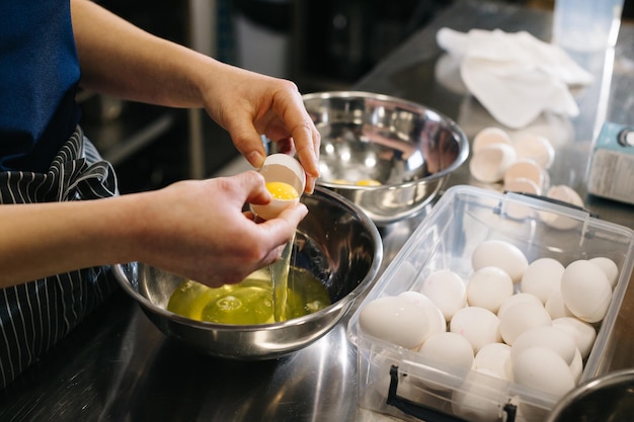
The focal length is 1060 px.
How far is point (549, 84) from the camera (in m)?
1.344
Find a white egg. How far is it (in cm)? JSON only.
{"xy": [546, 341], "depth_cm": 83.3}
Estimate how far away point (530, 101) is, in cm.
133.0
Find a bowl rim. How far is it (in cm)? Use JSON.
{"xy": [274, 324], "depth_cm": 81.7}
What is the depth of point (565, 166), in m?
1.221
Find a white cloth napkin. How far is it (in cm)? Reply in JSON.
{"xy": [516, 74], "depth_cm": 136.8}
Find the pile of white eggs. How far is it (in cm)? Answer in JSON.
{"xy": [502, 317], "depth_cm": 89.2}
